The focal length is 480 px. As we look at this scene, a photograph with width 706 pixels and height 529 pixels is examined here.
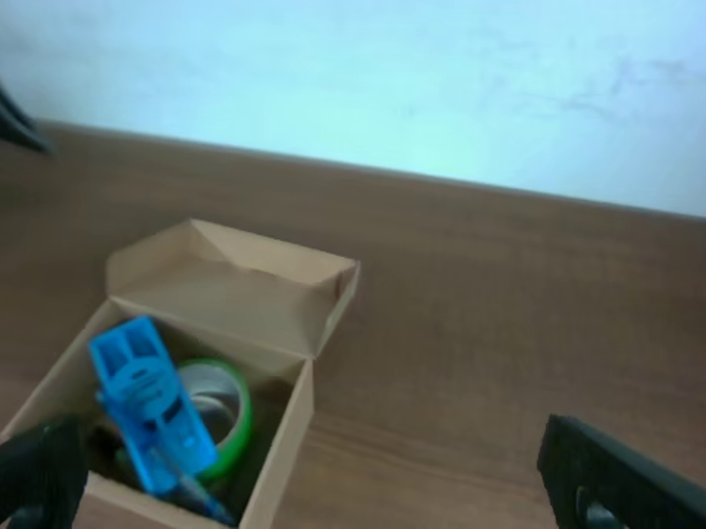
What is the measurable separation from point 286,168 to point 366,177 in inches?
4.78

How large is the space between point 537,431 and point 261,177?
47.9 cm

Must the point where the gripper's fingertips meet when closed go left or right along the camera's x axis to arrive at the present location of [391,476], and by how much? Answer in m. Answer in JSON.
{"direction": "right", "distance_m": 0.041}

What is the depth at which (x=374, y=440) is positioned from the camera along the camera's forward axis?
0.442 meters

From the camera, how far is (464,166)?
0.688 meters

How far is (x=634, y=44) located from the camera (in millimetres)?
539

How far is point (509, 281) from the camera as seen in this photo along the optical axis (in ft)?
1.907

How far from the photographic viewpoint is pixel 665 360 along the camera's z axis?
51.8 centimetres

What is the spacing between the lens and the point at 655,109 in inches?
23.02

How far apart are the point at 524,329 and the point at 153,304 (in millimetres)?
384

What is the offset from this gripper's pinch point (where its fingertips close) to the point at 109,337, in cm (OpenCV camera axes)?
(-19.8, 2.7, 29.2)

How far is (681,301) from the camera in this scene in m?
0.572

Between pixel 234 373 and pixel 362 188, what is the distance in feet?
1.216

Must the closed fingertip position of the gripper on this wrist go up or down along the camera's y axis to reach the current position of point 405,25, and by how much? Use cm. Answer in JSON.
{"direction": "up", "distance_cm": 31.7}

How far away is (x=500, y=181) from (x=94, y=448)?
0.597 meters

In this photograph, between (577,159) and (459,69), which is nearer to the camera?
(459,69)

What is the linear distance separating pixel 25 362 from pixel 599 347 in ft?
1.982

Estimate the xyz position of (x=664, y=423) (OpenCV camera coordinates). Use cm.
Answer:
(29.2, 15.1, 47.1)

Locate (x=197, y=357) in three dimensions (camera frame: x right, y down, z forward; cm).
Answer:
(-14.3, 8.6, 43.0)

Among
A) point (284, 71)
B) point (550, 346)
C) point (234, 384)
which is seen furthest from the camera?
point (284, 71)

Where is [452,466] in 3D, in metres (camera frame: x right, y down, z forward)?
(0.087, 0.179, 0.431)

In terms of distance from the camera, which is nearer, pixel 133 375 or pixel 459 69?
pixel 133 375

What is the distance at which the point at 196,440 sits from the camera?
0.342 meters

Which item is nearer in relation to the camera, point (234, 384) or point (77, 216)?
point (234, 384)

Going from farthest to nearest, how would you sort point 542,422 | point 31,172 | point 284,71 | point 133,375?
point 31,172 > point 284,71 > point 542,422 > point 133,375

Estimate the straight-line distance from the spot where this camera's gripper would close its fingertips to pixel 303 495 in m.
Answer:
0.353

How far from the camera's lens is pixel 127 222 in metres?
0.615
